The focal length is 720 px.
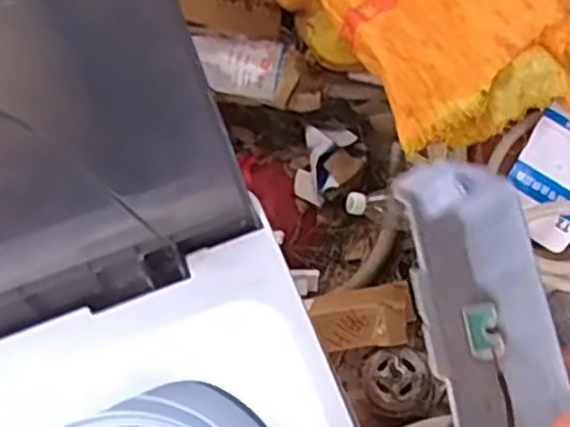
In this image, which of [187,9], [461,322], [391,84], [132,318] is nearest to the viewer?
[461,322]

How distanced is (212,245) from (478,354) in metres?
0.218

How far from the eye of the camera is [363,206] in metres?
1.093

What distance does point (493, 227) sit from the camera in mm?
527

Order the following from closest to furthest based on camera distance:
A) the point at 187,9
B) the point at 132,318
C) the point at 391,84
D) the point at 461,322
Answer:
the point at 461,322, the point at 132,318, the point at 391,84, the point at 187,9

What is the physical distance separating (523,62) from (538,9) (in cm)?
7.1

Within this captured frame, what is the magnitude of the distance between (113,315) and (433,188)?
257 mm

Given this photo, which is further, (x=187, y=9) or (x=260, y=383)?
(x=187, y=9)

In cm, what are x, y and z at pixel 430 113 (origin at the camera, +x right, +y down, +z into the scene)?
(21.6, -14.7, 106.9)

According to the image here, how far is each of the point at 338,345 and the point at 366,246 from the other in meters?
0.243

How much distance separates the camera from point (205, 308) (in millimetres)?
545

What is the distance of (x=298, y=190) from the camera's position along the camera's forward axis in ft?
4.480

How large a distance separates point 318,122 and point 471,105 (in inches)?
16.51

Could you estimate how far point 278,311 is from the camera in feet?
1.768

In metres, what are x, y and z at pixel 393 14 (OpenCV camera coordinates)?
(0.170, -0.307, 1.138)

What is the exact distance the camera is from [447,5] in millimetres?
1055

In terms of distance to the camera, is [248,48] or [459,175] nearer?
[459,175]

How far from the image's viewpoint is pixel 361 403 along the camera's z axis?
1.182 metres

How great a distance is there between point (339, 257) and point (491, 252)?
2.707ft

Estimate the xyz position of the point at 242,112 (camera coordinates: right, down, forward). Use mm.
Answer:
(-82, -197, 1444)

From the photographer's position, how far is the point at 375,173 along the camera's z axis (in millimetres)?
1368

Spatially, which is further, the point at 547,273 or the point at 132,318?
the point at 547,273

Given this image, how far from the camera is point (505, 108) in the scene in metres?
1.045
